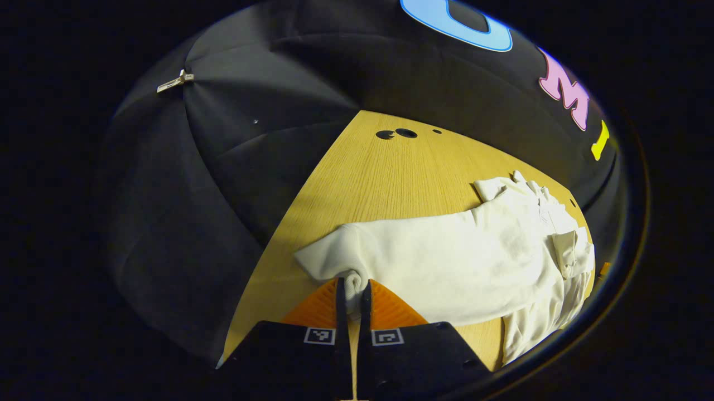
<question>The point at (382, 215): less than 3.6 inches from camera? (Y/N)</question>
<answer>N.</answer>
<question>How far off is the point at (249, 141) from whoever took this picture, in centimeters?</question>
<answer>Maybe 38.7 centimeters.</answer>
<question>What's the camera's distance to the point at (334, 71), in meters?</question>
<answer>Approximately 0.340 meters.</answer>
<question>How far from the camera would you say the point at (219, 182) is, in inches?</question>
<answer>I'd estimate 15.1 inches.</answer>
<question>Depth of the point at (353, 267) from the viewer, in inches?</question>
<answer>The depth is 5.5 inches.</answer>
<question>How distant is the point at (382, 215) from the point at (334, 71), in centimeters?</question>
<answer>Around 44.2 centimeters.</answer>
